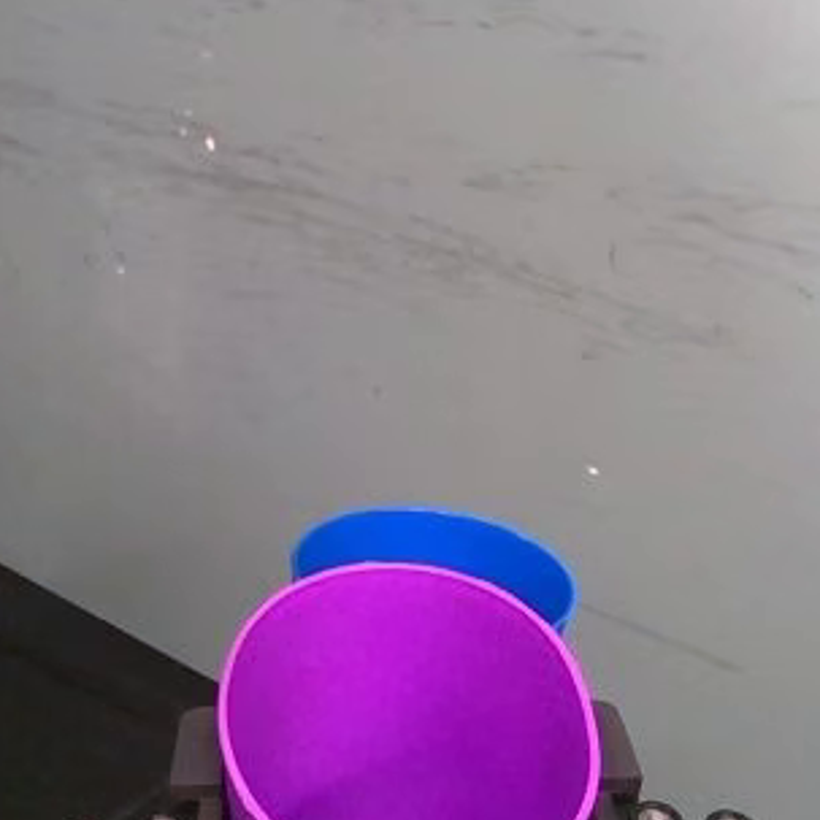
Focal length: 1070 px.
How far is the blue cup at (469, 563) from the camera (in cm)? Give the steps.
Physical size: about 6.2 cm
Opposite edges: (308, 531), (573, 585)
Size in pixels = sqrt((573 - 308)^2 + (585 - 531)^2) = 270 px
Distance from the camera = focal length * physical size / size in pixels = 1070 * 6.2 / 270 = 24.6 cm
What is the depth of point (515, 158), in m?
0.620
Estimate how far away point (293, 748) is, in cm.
17.4
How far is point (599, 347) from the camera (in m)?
0.619
